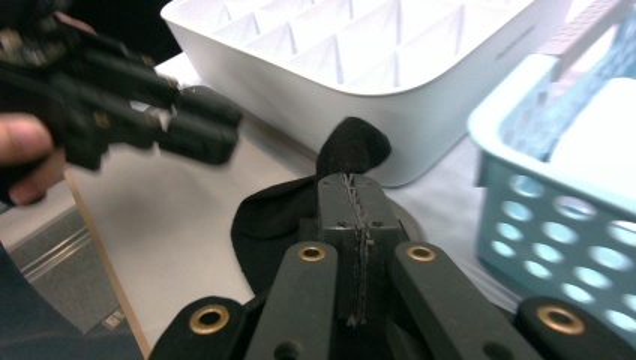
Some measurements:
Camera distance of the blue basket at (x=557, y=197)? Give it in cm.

10.5 centimetres.

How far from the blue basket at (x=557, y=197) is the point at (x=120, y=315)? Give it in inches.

8.8 inches.

